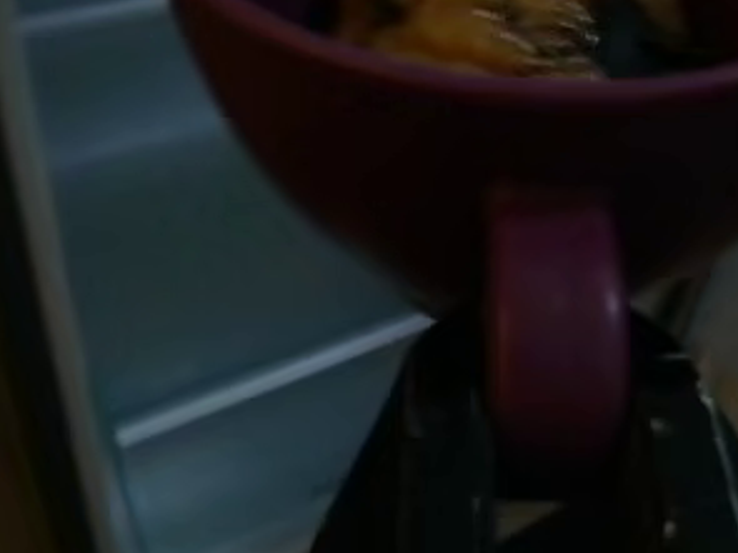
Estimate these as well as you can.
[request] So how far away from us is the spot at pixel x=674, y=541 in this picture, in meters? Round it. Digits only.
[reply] 0.07
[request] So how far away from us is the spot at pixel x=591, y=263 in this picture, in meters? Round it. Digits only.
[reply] 0.09
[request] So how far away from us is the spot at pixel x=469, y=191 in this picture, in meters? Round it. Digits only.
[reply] 0.10
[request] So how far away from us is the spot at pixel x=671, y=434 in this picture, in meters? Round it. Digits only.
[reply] 0.08
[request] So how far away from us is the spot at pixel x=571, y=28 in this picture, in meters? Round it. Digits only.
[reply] 0.14
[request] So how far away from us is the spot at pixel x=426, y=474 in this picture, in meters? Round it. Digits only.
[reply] 0.08
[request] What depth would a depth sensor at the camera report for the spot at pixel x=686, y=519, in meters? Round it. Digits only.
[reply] 0.07
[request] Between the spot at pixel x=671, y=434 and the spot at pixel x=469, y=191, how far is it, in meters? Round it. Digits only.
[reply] 0.03
